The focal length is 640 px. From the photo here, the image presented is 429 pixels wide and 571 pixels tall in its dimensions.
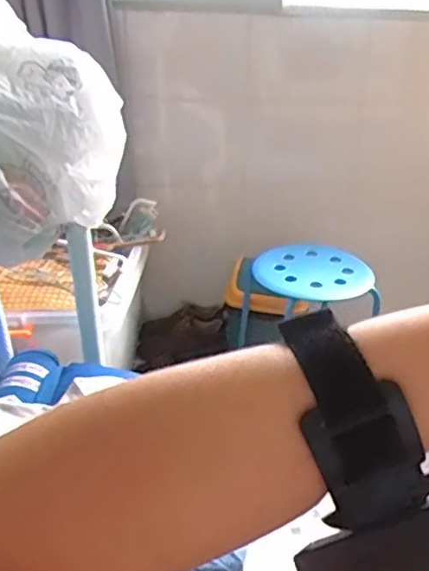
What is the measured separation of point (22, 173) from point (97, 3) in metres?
0.84

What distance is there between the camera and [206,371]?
22.0 centimetres

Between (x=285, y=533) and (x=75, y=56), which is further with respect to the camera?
(x=285, y=533)

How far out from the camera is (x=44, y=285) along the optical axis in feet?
4.90

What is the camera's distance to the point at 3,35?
1032 millimetres

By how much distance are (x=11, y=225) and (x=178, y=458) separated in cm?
77.5

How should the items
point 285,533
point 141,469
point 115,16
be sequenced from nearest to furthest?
1. point 141,469
2. point 285,533
3. point 115,16

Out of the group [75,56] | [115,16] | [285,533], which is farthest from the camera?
[115,16]

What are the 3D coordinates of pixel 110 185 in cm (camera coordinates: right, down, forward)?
(-16.5, -15.5, 103.6)

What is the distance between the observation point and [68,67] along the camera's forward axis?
0.91m

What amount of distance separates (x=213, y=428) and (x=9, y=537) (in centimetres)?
7.3

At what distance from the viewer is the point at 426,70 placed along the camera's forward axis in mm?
2289

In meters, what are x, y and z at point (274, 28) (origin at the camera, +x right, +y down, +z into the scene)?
(0.186, -0.773, 2.016)

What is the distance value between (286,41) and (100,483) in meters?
2.07

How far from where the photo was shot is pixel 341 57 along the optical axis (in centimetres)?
220.6

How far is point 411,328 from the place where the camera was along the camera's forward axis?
0.21 metres

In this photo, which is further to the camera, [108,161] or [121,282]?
[121,282]

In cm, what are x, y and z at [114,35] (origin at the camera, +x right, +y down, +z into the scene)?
(-25.8, -64.2, 173.7)

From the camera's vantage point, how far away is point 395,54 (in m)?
2.21

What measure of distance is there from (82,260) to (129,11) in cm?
87.2

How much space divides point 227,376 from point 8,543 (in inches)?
3.47

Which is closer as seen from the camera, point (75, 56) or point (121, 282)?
point (75, 56)

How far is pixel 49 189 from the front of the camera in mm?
949
